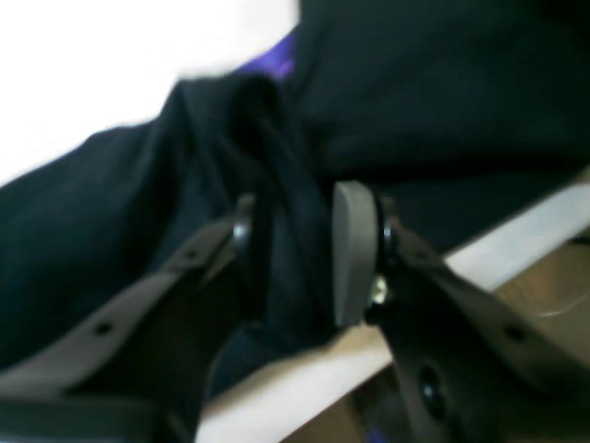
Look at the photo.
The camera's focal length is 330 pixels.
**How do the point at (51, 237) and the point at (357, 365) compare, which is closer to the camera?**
point at (51, 237)

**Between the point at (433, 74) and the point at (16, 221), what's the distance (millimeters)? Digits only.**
223

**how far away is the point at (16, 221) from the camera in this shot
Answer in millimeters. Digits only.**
167

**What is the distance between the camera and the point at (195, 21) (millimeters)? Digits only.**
177

